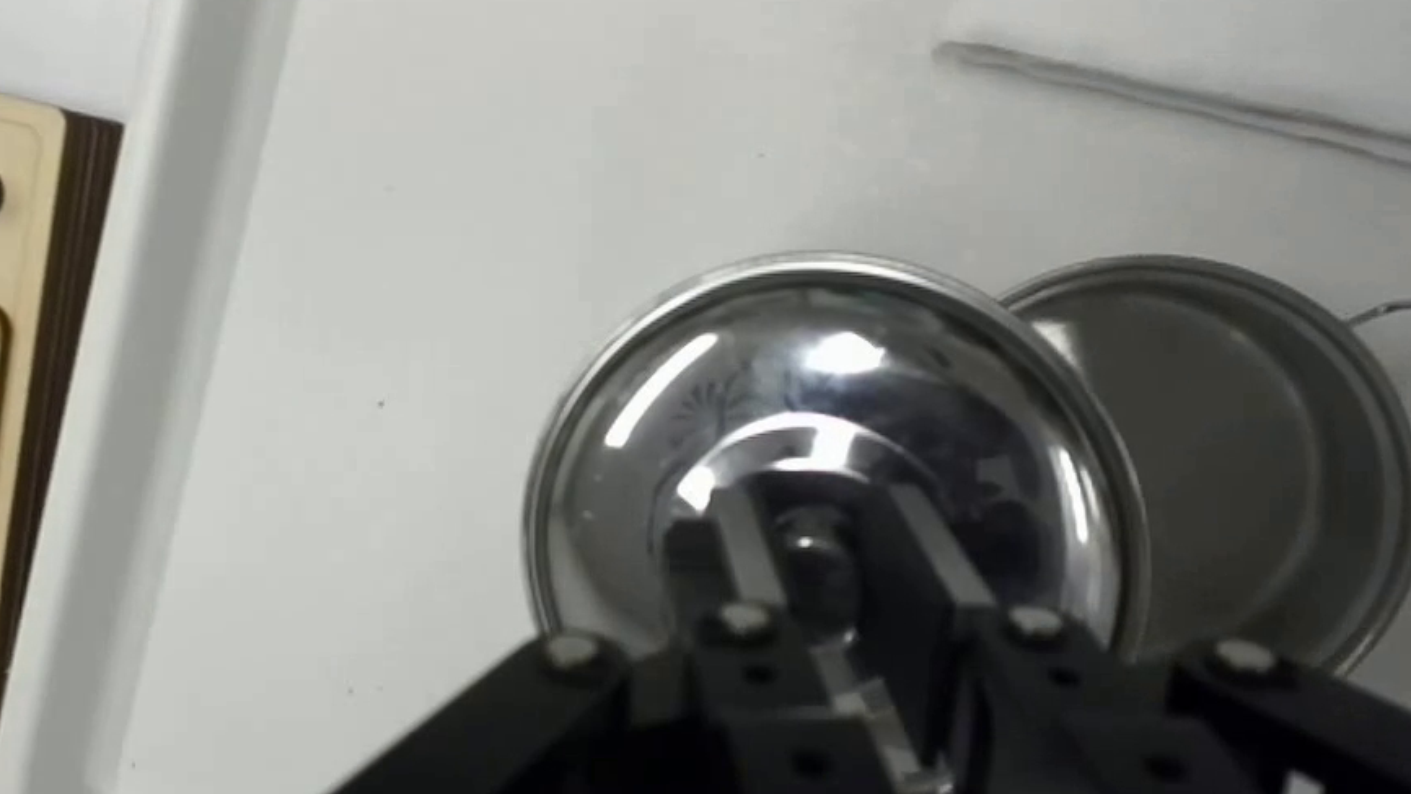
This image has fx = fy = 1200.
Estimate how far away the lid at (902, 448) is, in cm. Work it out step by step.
True size ~ 8.8 cm
Endpoints: (536, 457), (1119, 443)
Apparent size = sqrt((1119 - 536)**2 + (457 - 443)**2) = 583 px
Distance from the camera = focal length * true size / apparent size = 1200 * 8.8 / 583 = 18.1 cm
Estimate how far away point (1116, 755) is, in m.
0.099
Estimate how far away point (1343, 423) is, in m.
0.249
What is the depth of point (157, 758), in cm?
36.9
